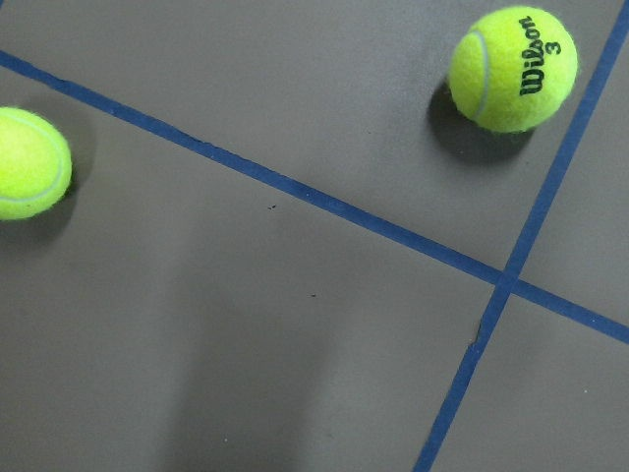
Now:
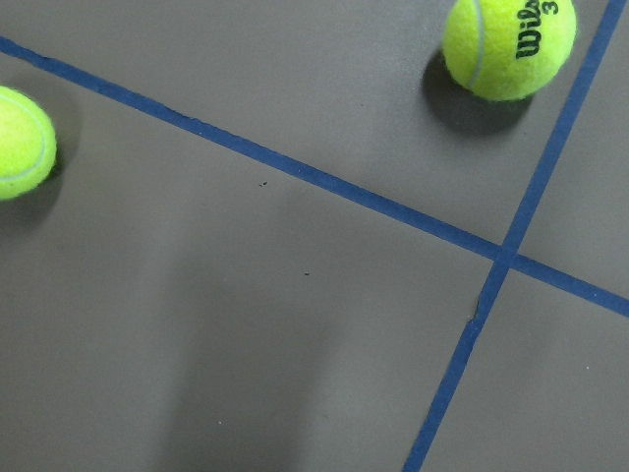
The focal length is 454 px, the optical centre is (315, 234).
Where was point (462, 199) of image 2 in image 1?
[465, 225]
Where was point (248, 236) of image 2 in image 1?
[256, 257]
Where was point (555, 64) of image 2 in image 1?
[557, 100]
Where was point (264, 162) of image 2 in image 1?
[274, 186]
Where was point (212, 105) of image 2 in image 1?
[224, 130]
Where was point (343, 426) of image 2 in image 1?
[346, 445]
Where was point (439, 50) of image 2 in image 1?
[445, 82]
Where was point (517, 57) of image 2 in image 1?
[521, 94]
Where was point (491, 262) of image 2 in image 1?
[493, 286]
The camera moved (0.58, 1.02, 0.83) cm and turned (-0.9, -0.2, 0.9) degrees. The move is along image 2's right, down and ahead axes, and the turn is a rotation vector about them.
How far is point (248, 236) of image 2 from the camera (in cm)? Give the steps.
Same point in image 1: (256, 257)
Lens distortion: small
With the camera's turn undone = (256, 257) rotated by (0.9, 0.2, -0.9) degrees = (258, 251)
Disparity in y = 251 - 236 = 15 px
Pixels from centre = 251 - 234 = 17 px
Depth = (focal length * move down - pixels from centre * move ahead) / disparity = (454 * 1.02 - 17 * 0.83) / 15 = (463.08 - 14.11) / 15 = 448.97 / 15 = 29.9 cm
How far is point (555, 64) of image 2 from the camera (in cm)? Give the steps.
Same point in image 1: (557, 100)
Lens distortion: small
With the camera's turn undone = (557, 100) rotated by (0.9, 0.2, -0.9) degrees = (558, 88)
Disparity in y = 88 - 64 = 24 px
Pixels from centre = 88 - 234 = -146 px
Depth = (focal length * move down - pixels from centre * move ahead) / disparity = (454 * 1.02 - (-146) * 0.83) / 24 = (463.08 - (-121.18)) / 24 = 584.26 / 24 = 24.3 cm
